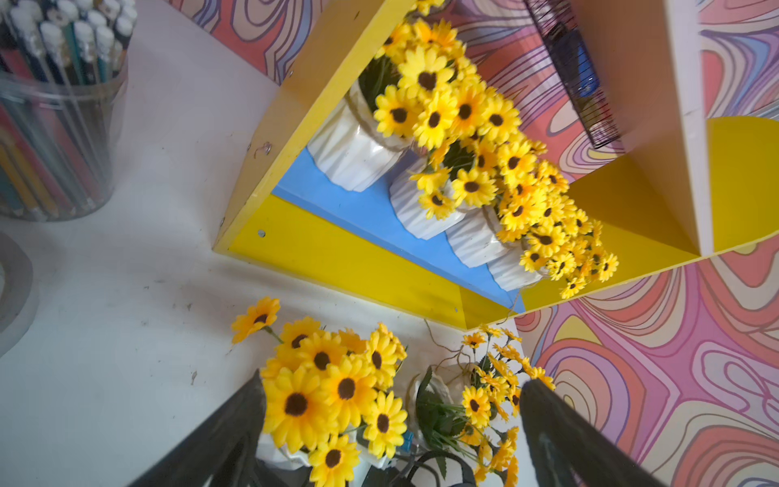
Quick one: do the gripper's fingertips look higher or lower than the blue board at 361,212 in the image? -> lower
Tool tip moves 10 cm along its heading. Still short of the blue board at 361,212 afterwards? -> yes
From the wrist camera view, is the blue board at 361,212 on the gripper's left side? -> yes
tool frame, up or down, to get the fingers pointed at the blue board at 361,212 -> down
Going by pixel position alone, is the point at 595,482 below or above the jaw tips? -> below
